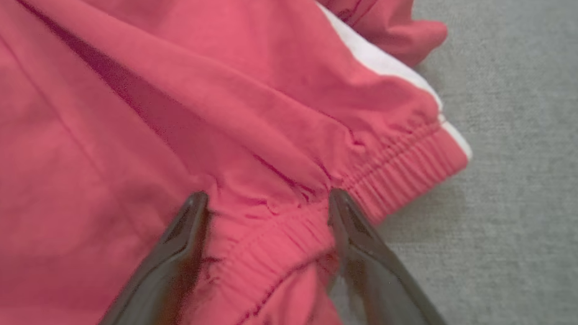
What's the distance to the surface at <577, 237> from the camera position (mm)? Just the number. -> 95
Compute the depth of the surface at <510, 120> in camera coordinates. Use mm. Just the number. -> 117
How far away does the surface at <383, 179> sit from the point where this was shot (mm)? Just the number. -> 101
Looking at this photo, what's the depth of the surface at <316, 240> (mm)? Just the number. -> 94
I'd like the distance from the camera to the surface at <226, 77>. Use mm. Just the number. -> 105
